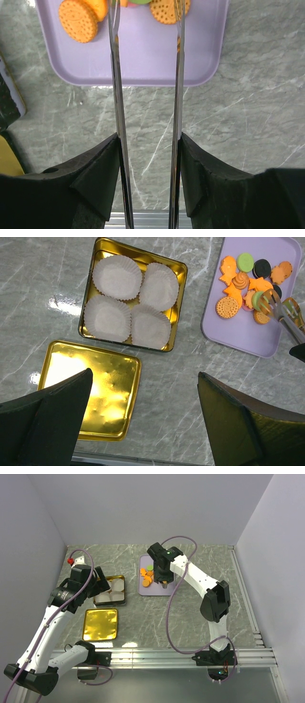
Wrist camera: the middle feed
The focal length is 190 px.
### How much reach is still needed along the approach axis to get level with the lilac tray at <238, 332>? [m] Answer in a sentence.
For the fingertips to be even with the lilac tray at <238, 332>, the arm must advance 0.241 metres.

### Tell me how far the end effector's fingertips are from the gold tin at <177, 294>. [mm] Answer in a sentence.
The gold tin at <177, 294> sits 264 millimetres from the gripper's fingertips.

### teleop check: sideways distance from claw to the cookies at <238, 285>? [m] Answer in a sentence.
With respect to the gripper tips, the lateral displacement of the cookies at <238, 285> is 0.201 metres right.

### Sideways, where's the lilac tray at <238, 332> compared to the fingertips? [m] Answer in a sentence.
Taken left-right from the claw, the lilac tray at <238, 332> is located 0.210 metres right.

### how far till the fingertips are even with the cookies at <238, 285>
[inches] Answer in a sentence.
The axial distance from the jaws to the cookies at <238, 285> is 12.3 inches.

